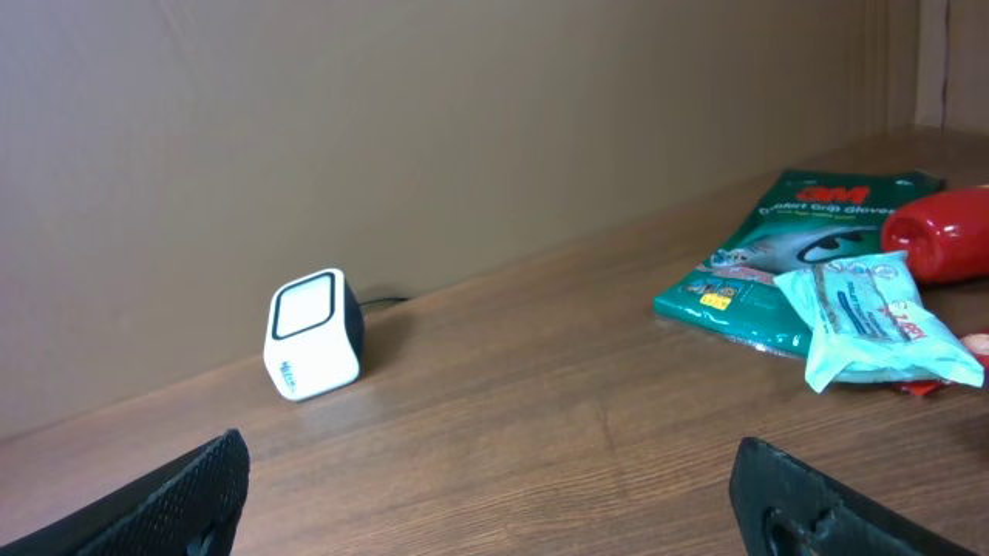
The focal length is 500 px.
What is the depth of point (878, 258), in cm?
35.0
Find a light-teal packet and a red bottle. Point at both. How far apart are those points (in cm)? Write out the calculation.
Light-teal packet: pixel (881, 315), depth: about 31.1 cm
Red bottle: pixel (941, 232), depth: about 32.8 cm
Gap in the image plane: about 7.6 cm
Depth gap = 32.8 - 31.1 = 1.7 cm
Distance = sqrt(gap in the image plane^2 + depth gap^2) = sqrt(7.6^2 + 1.7^2) = 7.8 cm
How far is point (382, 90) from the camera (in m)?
0.54
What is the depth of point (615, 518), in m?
0.28
